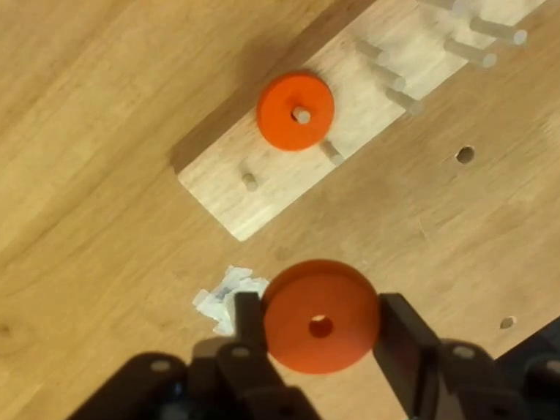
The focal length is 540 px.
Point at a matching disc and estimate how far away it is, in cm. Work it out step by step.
Location: (277, 110)
Edge pixels: (295, 71), (295, 151)
Size in pixels = 151 - 71 = 80 px
Actual size ≈ 3.7 cm
Distance = focal length × actual size / size in pixels = 540 × 3.7 / 80 = 25.0 cm
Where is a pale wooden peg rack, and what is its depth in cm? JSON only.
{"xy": [288, 175], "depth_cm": 28.0}
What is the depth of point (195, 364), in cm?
13.0
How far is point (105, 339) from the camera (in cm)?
33.2
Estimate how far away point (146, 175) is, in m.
0.282
